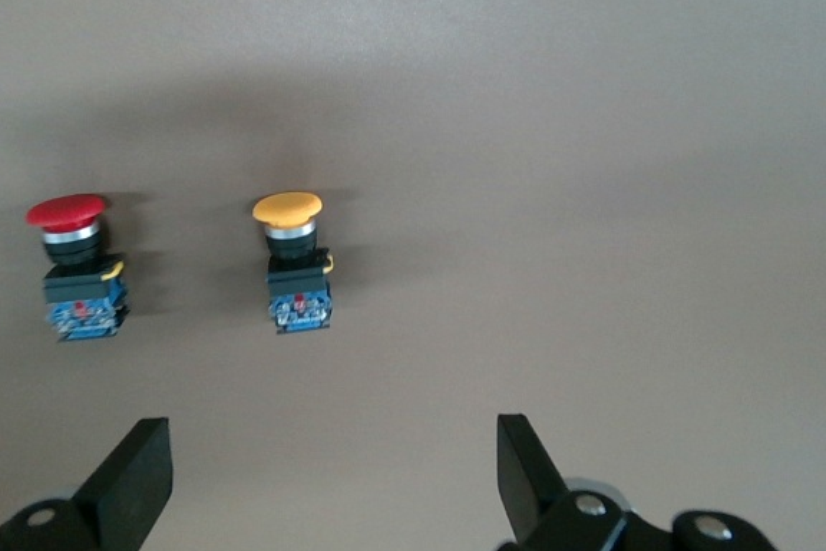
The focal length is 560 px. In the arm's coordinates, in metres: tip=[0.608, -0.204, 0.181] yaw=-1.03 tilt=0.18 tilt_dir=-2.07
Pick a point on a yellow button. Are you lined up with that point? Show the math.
Yellow button: pixel (293, 257)
Going straight down, the gripper lands at: (321, 237)
Error right in the picture ≈ -0.017 m
Error up in the picture ≈ -0.003 m
Picture right, in the arm's axes = (cos(yaw), sin(yaw)) = (cos(-1.03), sin(-1.03)) = (0.515, -0.857)
Picture up, in the arm's axes = (-sin(yaw), cos(yaw)) = (0.857, 0.515)
Move = error right × picture right + error up × picture up = -0.017 × (0.515, -0.857) + (-0.003) × (0.857, 0.515) = (-0.011, 0.013) m
Target = tip + move = (0.608, -0.204) + (-0.011, 0.013) = (0.597, -0.191) m
Length of the move = √((-0.011)² + 0.013²) = 0.017 m
Lined up (within 0.02 m)? 0.017 < 0.02, so yes
